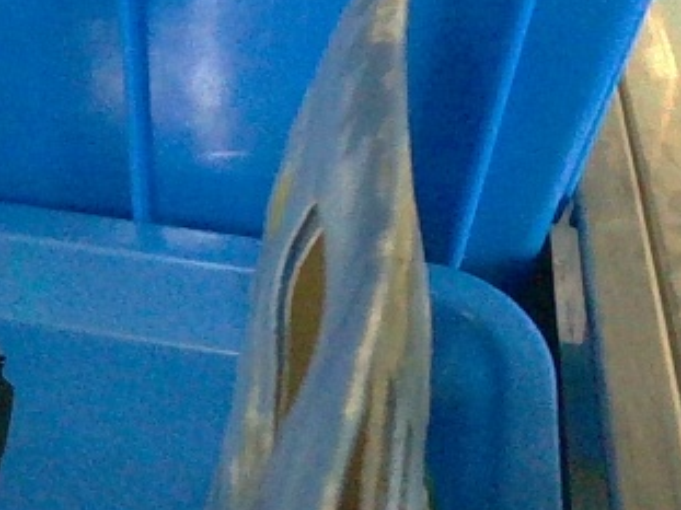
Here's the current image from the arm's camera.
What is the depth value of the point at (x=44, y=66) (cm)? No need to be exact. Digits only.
24
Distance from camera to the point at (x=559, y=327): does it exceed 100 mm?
yes
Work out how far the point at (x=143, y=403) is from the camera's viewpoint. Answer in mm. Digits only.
264
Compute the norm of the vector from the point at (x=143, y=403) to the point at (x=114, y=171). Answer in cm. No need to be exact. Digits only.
7
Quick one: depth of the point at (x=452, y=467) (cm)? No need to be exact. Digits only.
24
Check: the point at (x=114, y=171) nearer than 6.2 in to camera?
no
